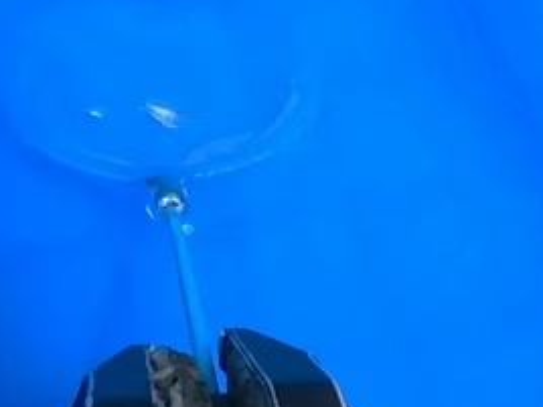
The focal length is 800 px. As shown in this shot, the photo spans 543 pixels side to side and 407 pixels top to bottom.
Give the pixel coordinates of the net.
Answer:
(159, 122)

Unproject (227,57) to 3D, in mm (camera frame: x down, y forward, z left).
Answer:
(-31, 177, 10)

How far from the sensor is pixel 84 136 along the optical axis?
0.15 metres

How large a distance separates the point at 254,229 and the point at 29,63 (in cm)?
5.7

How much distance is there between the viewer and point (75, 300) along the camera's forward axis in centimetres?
13.6

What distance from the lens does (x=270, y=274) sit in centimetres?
15.3

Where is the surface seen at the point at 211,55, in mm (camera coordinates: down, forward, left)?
(-31, 176, 13)

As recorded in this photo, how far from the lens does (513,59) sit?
203mm

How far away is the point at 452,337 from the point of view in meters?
0.16

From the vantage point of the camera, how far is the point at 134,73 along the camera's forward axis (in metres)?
0.17

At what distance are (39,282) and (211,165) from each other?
0.04m

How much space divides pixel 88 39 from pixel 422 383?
0.10 meters

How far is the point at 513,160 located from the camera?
0.19 metres

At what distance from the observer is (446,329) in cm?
16.2

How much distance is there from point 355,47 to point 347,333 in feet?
0.24
